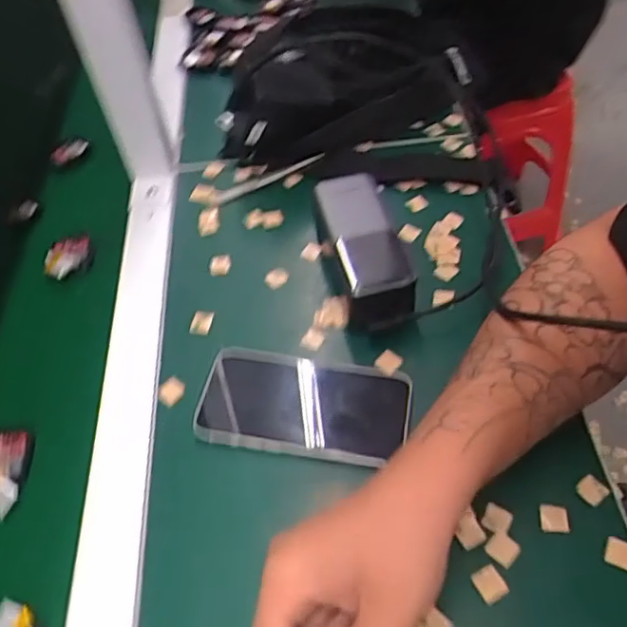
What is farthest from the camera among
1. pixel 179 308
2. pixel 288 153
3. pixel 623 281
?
pixel 288 153

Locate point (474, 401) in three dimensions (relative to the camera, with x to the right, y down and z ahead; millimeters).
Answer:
(88, 48, 343)

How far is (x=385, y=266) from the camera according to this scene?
0.456 m

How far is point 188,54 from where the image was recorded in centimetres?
75.3

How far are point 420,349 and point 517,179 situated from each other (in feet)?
4.367

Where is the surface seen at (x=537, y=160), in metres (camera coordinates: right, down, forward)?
(0.580, -0.398, 1.620)

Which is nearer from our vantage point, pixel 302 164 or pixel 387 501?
pixel 387 501

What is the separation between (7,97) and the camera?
1.100 m

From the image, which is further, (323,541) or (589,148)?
(589,148)

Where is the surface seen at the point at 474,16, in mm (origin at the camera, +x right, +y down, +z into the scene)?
(284, -524, 1103)

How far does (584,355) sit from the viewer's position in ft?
1.235

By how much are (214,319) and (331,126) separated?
9.09 inches

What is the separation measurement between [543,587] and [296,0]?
0.748 metres

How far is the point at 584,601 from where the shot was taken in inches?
14.10

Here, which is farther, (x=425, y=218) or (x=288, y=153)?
(x=288, y=153)

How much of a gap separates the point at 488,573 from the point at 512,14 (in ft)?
3.556

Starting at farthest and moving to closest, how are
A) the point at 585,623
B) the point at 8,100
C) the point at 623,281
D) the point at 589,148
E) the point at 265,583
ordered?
the point at 589,148
the point at 8,100
the point at 623,281
the point at 585,623
the point at 265,583

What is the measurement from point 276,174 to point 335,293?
0.509ft

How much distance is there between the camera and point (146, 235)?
548mm

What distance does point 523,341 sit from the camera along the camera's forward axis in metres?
0.372

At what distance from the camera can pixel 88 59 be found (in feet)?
1.804

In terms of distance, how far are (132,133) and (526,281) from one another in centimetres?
39.8

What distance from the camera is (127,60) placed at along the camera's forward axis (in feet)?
1.823
